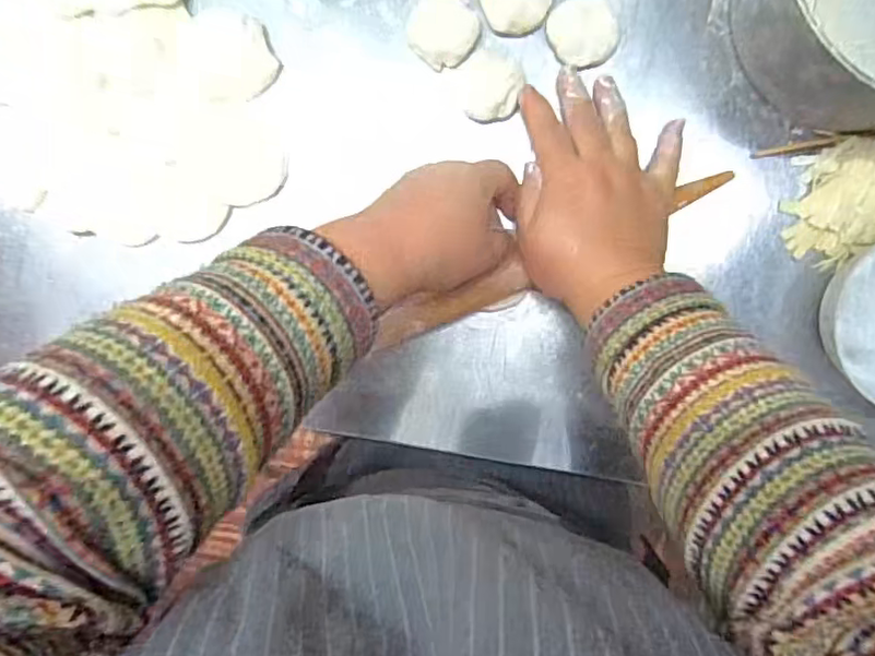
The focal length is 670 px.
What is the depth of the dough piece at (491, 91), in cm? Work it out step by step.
Endpoints: (486, 50), (486, 124)
Physical size: about 4.8 cm
Apparent size = 124 - 50 = 74 px
Depth = focal length * physical size / apparent size = 670 * 4.8 / 74 = 43.5 cm
